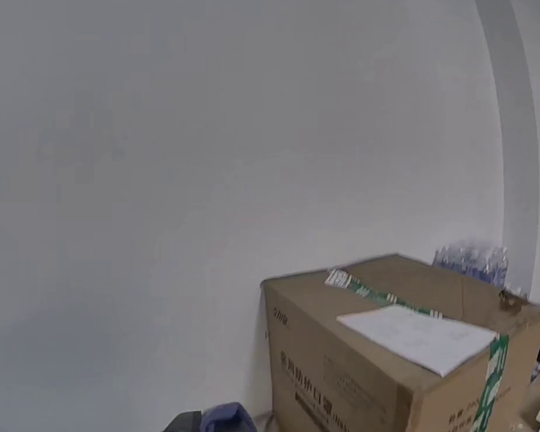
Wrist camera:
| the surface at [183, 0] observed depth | 79.9 cm. |
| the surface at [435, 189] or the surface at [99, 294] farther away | The surface at [435, 189]. |
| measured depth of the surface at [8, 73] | 63.4 cm. |
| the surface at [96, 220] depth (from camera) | 76.4 cm. |
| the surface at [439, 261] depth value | 130.4 cm. |
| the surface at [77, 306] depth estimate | 75.3 cm. |
